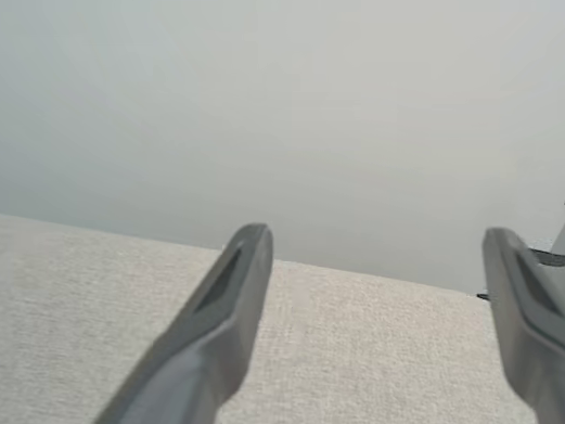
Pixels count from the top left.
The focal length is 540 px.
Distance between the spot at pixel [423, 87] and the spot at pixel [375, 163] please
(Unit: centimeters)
10.4 cm

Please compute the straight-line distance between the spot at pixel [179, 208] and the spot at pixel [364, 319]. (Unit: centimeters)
33.5 cm

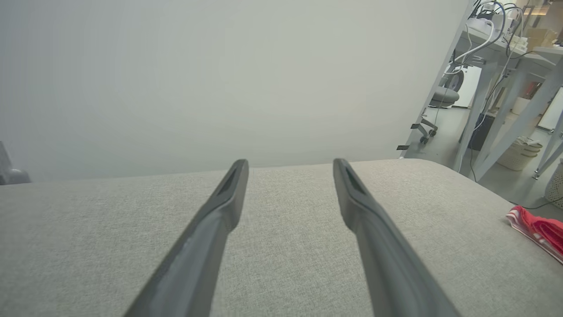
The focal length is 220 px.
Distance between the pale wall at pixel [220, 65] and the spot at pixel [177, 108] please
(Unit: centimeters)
14.3 cm

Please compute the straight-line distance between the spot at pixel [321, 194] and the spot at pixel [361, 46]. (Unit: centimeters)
45.0 cm

